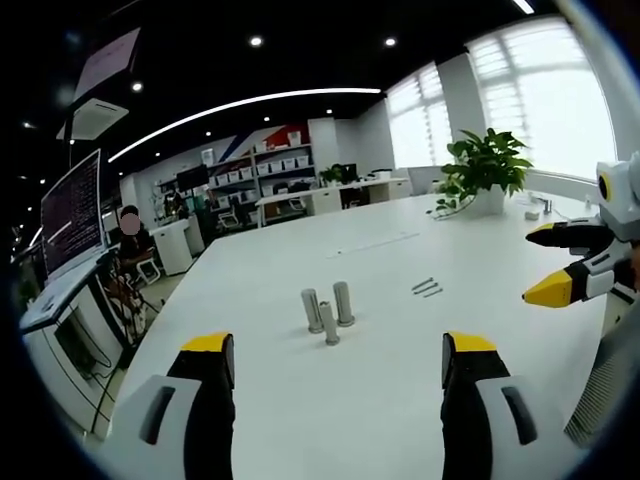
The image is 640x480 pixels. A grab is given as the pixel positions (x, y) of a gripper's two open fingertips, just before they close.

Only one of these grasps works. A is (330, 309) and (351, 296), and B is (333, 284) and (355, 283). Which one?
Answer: A

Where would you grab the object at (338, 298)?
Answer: [[328, 306], [357, 301]]

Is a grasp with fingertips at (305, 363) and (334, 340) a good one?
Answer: No

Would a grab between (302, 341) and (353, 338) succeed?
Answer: No

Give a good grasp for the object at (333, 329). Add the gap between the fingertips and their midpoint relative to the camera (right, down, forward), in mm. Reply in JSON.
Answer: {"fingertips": [[318, 329], [337, 317]], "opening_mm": 30, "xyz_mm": [-6, 100, 252]}

